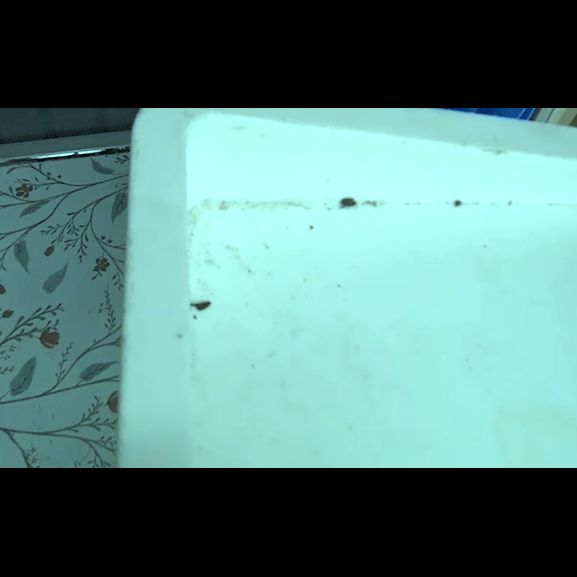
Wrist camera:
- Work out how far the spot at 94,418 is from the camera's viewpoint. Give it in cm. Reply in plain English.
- It's about 35.6 centimetres away.
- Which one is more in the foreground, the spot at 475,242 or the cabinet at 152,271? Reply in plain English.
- The cabinet at 152,271 sits closer.
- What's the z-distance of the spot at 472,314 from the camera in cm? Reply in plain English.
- It's 15.6 centimetres away.
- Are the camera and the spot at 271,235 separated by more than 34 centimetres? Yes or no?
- no
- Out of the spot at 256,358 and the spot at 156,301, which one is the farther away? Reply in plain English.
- The spot at 256,358 is deeper.
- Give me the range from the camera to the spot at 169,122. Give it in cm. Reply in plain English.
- 12.3 centimetres.
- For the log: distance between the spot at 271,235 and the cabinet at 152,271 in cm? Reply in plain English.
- I'd say 5.1 centimetres.
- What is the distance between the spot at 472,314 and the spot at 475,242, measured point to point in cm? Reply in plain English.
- Around 2.4 centimetres, point to point.
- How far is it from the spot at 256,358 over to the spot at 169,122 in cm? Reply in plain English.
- About 6.0 centimetres apart.
